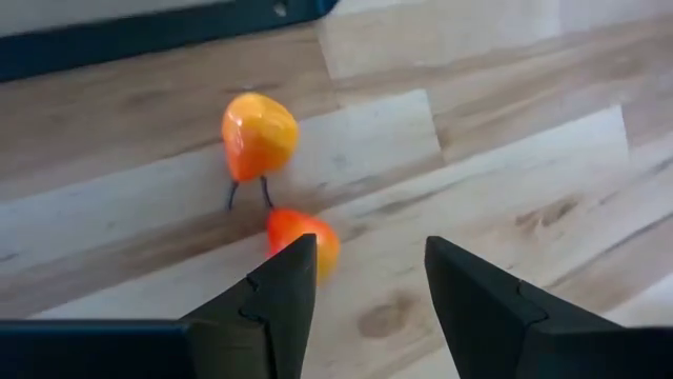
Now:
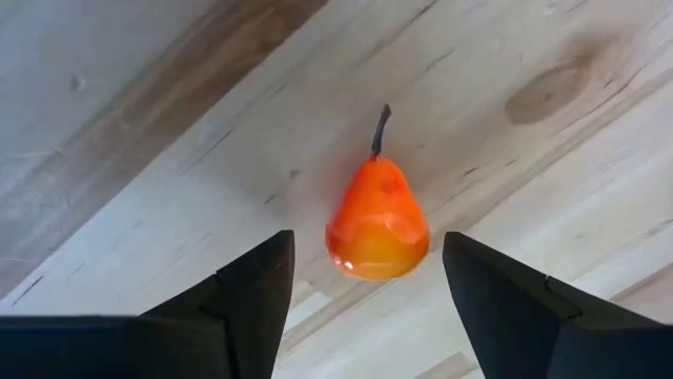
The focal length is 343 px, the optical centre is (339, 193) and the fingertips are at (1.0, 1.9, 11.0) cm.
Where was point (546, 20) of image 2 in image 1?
[382, 274]
